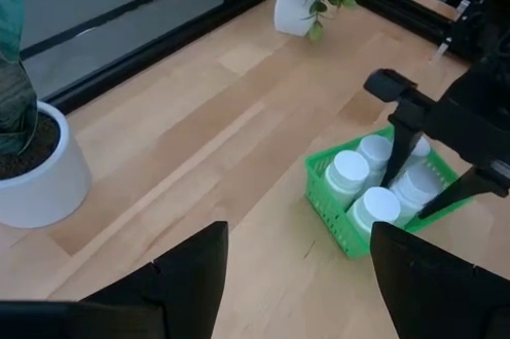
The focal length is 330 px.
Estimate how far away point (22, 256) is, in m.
0.30
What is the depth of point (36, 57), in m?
1.59
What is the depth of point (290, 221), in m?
0.36
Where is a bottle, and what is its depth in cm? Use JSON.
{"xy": [345, 173], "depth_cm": 31.5}
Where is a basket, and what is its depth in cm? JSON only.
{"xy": [355, 246], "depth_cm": 32.3}
